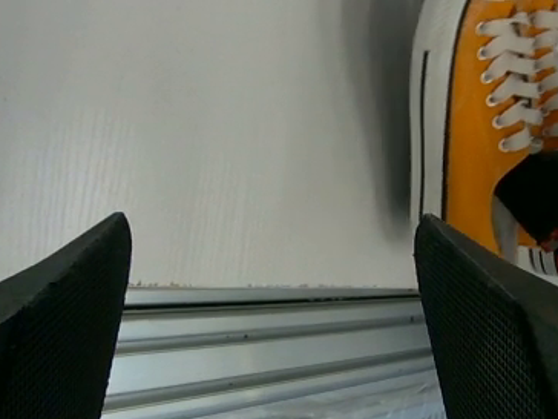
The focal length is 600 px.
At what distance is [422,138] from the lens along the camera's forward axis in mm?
419

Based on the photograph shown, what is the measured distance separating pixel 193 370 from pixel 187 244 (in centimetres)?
7.7

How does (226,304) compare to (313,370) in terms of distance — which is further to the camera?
(313,370)

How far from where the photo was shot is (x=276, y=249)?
1.337ft

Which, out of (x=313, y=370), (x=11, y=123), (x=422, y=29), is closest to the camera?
(x=11, y=123)

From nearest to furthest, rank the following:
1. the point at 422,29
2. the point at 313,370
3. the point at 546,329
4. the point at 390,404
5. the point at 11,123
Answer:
the point at 546,329 → the point at 11,123 → the point at 422,29 → the point at 313,370 → the point at 390,404

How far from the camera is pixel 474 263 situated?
0.369 ft

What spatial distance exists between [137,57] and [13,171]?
0.09 meters

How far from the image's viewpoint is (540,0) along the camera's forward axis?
1.435ft

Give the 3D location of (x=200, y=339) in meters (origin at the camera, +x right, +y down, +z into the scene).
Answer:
(-0.048, 0.078, 0.371)

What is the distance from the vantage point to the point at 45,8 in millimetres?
284

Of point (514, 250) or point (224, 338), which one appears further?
point (514, 250)

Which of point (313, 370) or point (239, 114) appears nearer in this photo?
point (239, 114)

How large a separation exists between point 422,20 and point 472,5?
0.04 metres

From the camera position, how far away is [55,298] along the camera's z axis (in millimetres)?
102

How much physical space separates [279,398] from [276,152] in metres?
0.17

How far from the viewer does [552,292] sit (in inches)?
3.88

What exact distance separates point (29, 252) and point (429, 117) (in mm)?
267

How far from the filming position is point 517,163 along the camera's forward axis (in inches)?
17.15

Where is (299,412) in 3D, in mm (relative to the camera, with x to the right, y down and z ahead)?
(15, 142, 436)

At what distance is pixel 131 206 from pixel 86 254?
0.701 ft

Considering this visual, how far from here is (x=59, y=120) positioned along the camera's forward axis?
0.29 metres

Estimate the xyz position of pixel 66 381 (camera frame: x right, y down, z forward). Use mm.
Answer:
(-37, 30, 108)
